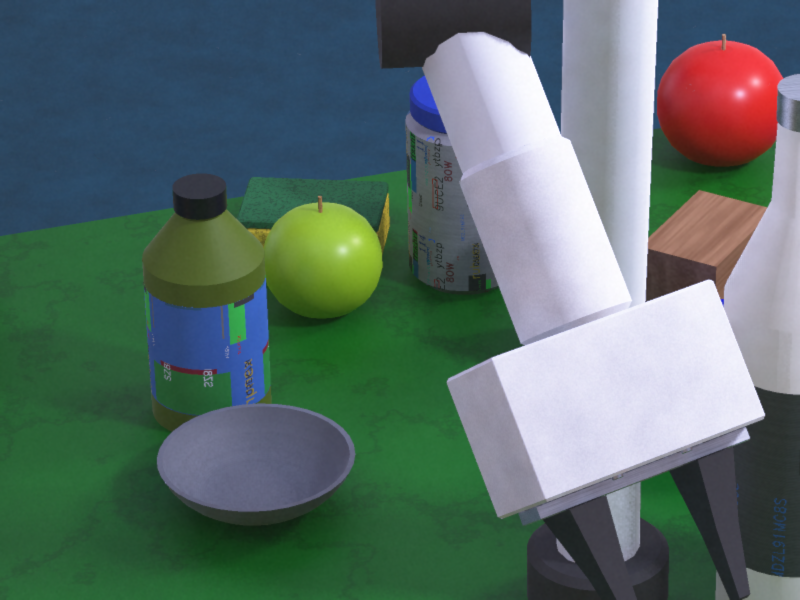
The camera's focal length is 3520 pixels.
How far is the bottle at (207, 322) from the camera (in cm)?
200.5
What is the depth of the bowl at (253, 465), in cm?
193.1
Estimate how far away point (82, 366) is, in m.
2.07
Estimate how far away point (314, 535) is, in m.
1.91
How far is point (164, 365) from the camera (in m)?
1.98
